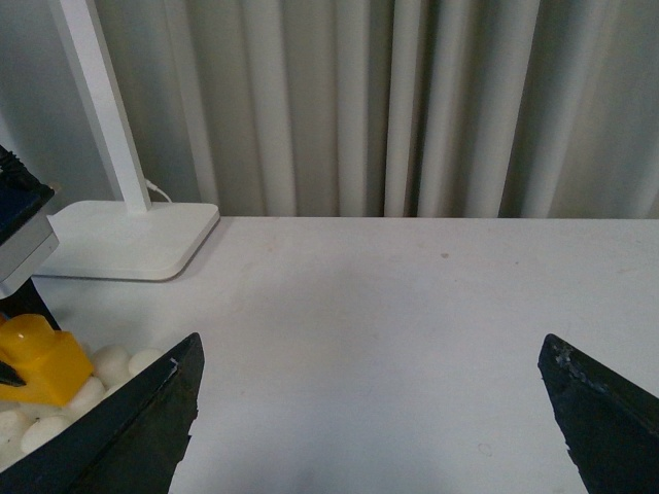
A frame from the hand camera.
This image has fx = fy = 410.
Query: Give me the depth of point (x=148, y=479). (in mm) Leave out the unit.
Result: 76
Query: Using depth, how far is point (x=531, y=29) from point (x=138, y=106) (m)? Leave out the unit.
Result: 0.482
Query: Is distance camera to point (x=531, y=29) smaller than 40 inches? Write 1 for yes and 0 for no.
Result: 1
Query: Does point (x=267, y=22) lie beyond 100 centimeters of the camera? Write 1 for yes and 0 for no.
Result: 0
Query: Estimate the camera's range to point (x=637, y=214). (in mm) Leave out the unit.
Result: 540
